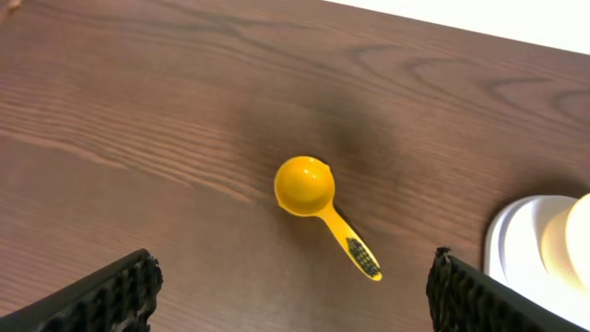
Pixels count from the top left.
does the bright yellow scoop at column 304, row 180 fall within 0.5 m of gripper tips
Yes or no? yes
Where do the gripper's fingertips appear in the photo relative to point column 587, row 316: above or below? above
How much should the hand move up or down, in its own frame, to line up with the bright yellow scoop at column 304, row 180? 0.087 m down
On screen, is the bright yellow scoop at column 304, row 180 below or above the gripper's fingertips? above
